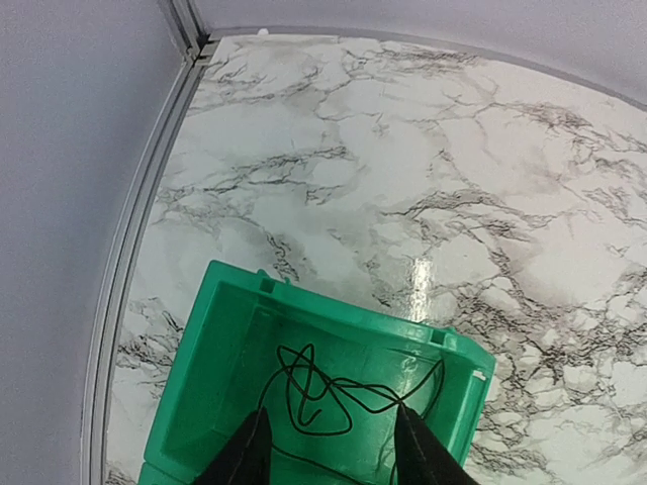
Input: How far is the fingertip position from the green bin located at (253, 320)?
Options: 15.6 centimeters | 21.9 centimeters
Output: 15.6 centimeters
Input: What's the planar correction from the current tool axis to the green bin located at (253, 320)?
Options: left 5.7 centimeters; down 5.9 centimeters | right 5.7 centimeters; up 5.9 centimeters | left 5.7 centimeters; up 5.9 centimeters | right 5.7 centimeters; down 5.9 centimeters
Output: left 5.7 centimeters; down 5.9 centimeters
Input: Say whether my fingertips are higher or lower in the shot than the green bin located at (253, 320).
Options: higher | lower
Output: lower
